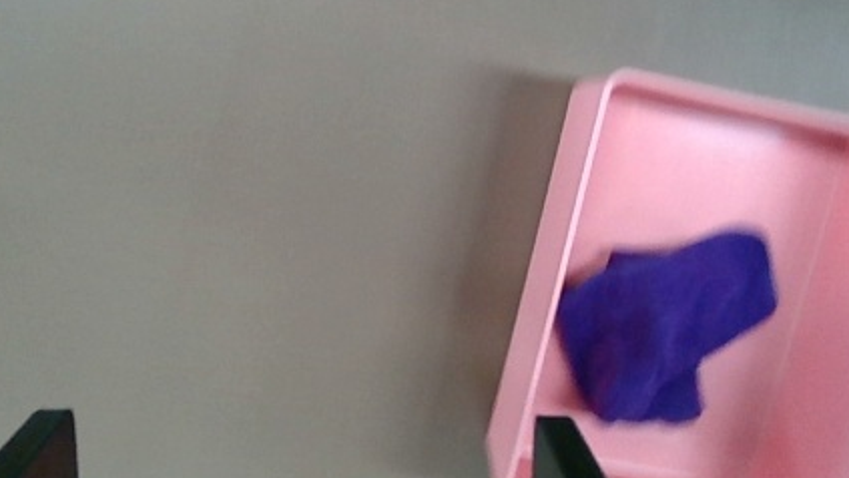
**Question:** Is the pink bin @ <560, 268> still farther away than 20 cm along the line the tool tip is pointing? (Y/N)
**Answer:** Y

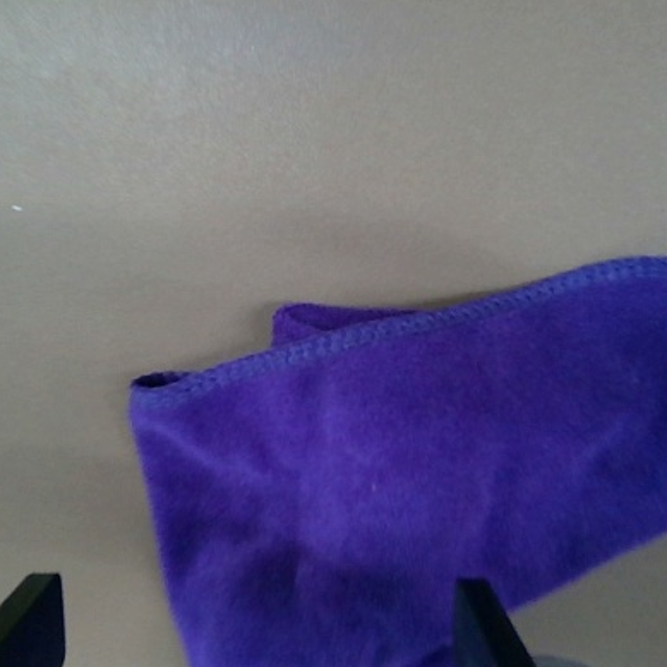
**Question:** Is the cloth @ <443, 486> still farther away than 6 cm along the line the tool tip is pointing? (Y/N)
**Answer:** N

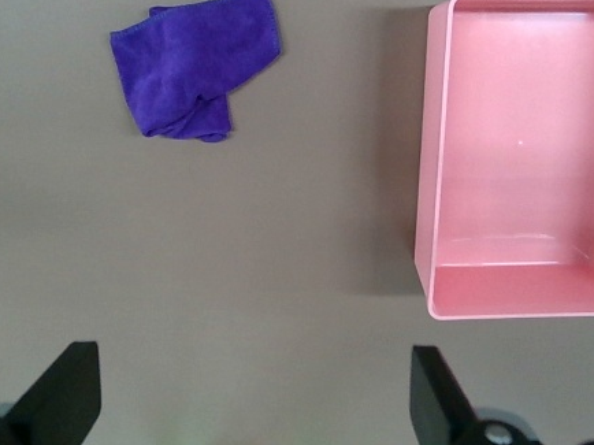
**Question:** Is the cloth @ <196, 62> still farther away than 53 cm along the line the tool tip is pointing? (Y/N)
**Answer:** N

